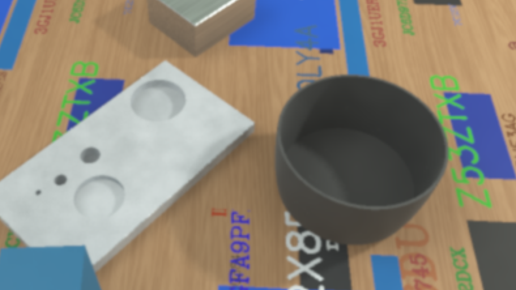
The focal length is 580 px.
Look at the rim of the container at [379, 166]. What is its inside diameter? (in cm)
around 10.8 cm
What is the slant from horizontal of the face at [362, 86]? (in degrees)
around 89 degrees
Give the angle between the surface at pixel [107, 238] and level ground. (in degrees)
around 0 degrees
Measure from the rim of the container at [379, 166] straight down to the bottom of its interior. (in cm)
around 5.4 cm
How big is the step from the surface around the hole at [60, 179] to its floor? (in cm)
around 0.9 cm
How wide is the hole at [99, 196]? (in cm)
around 3.6 cm
